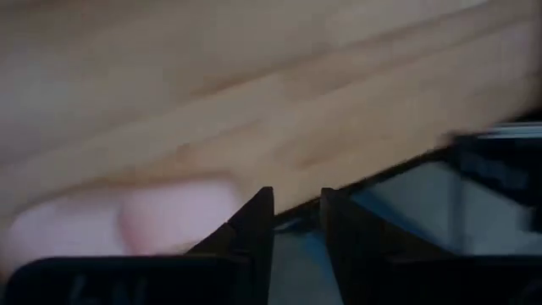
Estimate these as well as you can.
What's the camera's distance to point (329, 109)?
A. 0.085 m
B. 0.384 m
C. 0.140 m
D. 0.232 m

B

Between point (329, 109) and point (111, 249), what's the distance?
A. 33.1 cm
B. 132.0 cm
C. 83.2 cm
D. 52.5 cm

A

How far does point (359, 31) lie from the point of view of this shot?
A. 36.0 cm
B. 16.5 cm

A

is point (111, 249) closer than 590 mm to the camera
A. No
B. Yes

B

